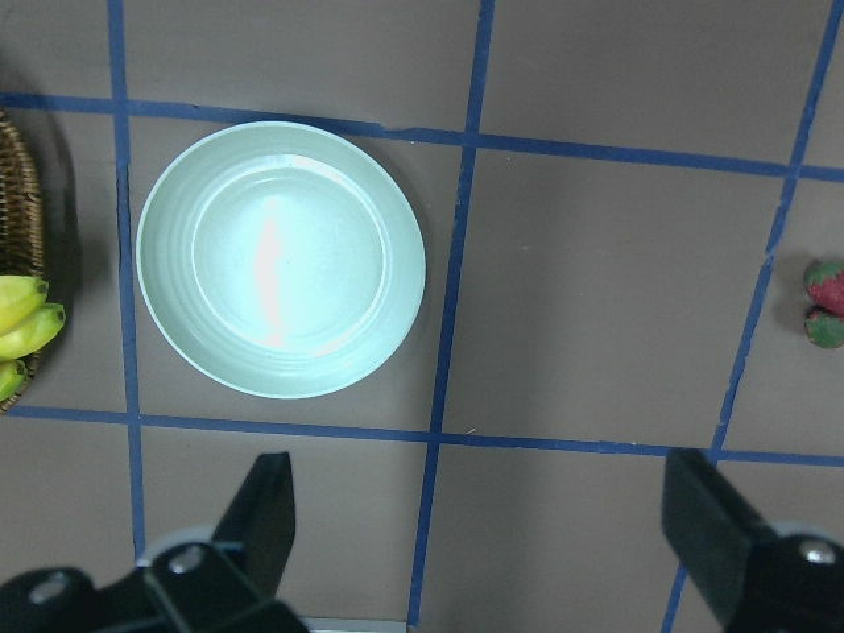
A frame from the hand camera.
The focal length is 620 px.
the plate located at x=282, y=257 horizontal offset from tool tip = Left: 0.13 meters.
